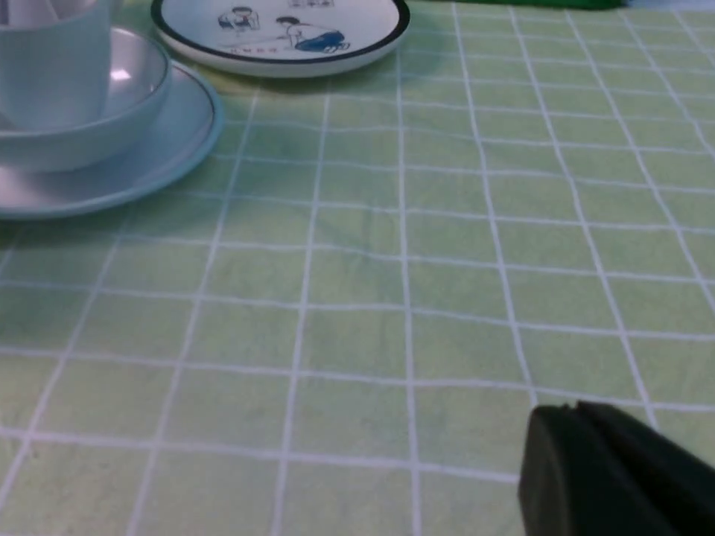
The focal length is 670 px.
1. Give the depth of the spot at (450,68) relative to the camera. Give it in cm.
about 50.2 cm
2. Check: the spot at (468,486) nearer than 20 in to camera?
yes
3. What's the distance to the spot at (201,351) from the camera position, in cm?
about 28.7 cm
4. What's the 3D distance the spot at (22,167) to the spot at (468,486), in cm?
about 25.4 cm
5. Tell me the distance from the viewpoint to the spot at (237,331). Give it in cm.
about 29.7 cm
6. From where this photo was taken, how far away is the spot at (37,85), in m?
about 0.330 m
